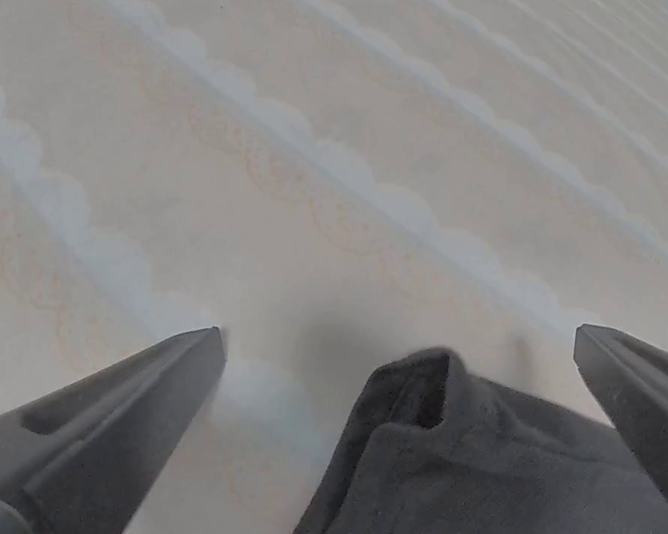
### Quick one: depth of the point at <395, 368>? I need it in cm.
roughly 11.7 cm

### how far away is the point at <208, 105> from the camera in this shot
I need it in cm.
roughly 13.4 cm

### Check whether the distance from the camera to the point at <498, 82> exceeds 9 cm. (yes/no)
yes

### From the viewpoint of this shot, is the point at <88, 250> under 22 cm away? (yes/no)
yes

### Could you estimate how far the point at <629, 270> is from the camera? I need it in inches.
roughly 5.9 in

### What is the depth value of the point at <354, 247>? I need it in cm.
roughly 12.8 cm

